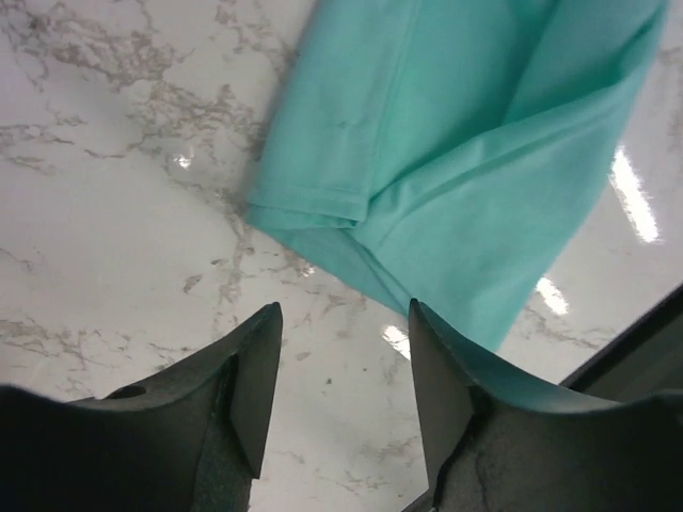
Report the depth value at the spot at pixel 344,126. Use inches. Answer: It's roughly 8.7 in from the lens.
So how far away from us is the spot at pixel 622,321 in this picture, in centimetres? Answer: The spot at pixel 622,321 sits about 36.5 cm away.
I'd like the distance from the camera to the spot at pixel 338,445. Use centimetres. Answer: I'd estimate 33.8 cm.
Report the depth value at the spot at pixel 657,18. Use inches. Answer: Estimated at 8.1 in.
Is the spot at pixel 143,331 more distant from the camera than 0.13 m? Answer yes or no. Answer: Yes.
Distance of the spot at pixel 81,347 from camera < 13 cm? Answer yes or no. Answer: No.
